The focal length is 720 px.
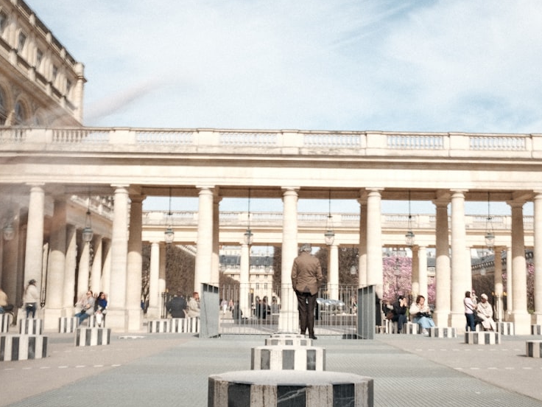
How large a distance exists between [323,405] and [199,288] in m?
32.2

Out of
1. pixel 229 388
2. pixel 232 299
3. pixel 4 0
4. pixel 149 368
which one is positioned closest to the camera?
pixel 229 388

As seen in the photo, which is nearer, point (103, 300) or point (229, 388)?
point (229, 388)

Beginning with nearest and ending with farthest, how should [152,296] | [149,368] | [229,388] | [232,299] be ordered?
[229,388] < [149,368] < [232,299] < [152,296]

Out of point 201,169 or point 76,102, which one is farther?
point 201,169

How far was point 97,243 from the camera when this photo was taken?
56403 millimetres

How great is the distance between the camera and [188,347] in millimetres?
20858

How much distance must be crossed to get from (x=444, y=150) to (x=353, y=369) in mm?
25177

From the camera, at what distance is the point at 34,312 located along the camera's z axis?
3114cm

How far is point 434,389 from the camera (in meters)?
11.2

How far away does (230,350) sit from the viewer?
19.6 m

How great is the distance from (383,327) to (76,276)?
3301 centimetres

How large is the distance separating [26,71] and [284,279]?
19604 mm

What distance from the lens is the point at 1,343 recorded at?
1575 cm

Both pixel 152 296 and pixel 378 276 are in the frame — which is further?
pixel 152 296

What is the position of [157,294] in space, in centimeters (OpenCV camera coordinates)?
(-822, 663, 5312)

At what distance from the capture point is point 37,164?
545cm

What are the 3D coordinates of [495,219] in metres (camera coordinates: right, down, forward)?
(20.00, 1.41, 63.61)

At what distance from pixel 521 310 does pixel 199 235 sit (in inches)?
682

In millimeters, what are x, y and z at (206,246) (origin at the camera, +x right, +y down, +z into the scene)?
(-3316, 2225, 37503)

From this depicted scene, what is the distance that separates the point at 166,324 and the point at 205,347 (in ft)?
40.2

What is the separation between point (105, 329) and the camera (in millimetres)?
23103

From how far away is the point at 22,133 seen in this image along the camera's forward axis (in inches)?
336
